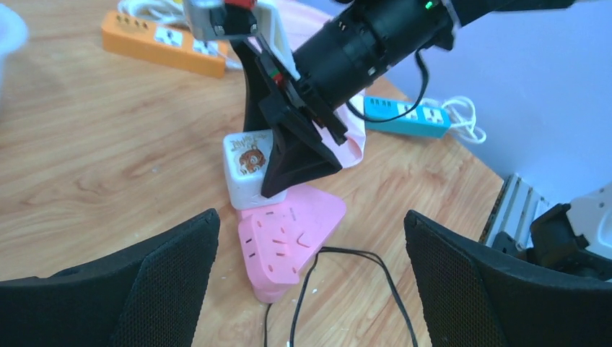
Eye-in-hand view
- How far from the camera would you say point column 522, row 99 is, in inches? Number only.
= 23.5
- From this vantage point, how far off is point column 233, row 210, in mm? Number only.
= 350
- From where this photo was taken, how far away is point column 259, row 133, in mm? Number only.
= 298
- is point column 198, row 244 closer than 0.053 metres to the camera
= no
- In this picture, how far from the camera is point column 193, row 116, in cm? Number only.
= 40.7
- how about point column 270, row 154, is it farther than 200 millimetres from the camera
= yes
